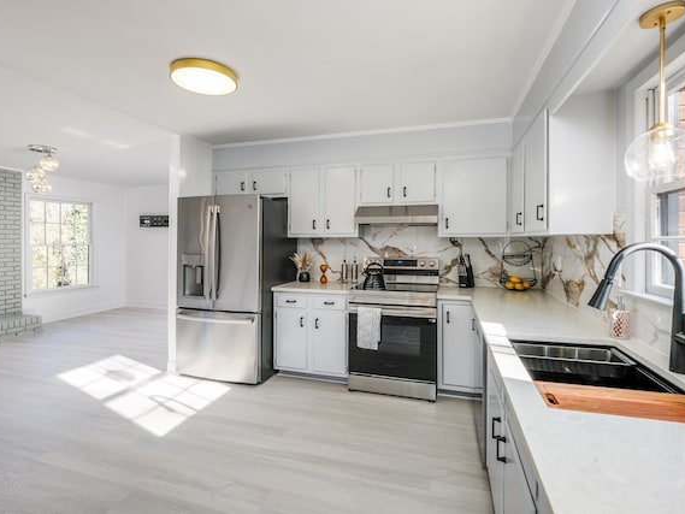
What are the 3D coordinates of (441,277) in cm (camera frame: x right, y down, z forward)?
(101, 21, 357)

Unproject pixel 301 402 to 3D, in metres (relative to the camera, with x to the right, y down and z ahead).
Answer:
(-0.34, 1.21, 2.93)

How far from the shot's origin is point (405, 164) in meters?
3.38

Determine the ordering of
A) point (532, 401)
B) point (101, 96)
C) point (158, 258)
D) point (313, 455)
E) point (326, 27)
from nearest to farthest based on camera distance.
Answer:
point (532, 401), point (326, 27), point (313, 455), point (101, 96), point (158, 258)

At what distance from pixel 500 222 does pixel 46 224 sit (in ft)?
22.8

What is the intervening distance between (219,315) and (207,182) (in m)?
1.56

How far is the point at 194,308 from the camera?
352 centimetres

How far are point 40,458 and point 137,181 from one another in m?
5.20

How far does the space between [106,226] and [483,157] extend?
6.77m

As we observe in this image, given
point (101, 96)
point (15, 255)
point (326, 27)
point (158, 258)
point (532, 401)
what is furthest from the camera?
point (158, 258)

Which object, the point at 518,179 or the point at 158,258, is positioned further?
the point at 158,258

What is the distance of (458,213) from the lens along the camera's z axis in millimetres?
3253

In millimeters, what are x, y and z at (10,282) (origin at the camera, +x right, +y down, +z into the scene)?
(-4964, 379, 5403)

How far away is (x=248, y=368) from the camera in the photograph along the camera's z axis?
3275mm

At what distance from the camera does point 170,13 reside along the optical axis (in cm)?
177

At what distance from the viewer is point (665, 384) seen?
115 cm

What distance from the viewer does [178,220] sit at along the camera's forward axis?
350 centimetres

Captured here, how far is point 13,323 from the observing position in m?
5.02

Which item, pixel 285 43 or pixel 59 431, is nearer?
pixel 285 43

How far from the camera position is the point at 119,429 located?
8.29ft

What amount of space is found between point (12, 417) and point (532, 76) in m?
4.44

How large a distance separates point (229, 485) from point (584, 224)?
2389mm

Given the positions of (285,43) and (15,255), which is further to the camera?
(15,255)
